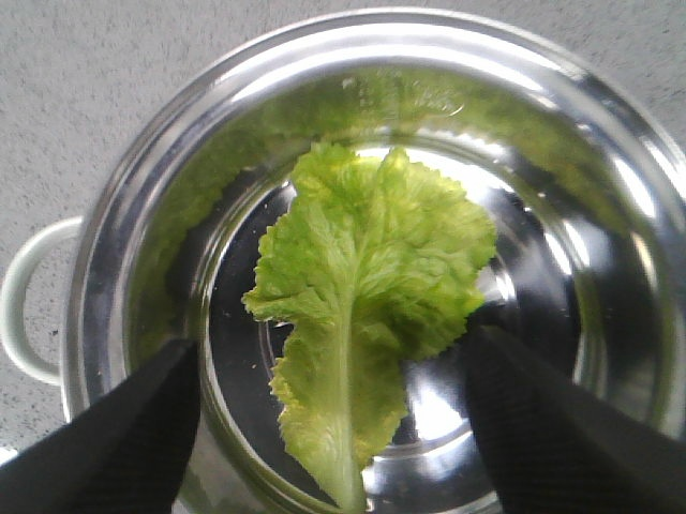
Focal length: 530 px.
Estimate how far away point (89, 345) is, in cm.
20.5
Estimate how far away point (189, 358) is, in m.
0.108
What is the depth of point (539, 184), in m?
0.246
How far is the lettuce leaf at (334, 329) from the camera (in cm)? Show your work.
True size ~ 14.4 cm
Edge pixels: (281, 424), (426, 168)
Apparent size = sqrt((426 - 281)**2 + (424 - 168)**2) = 294 px
Depth = focal length * true size / apparent size = 530 * 14.4 / 294 = 26.0 cm
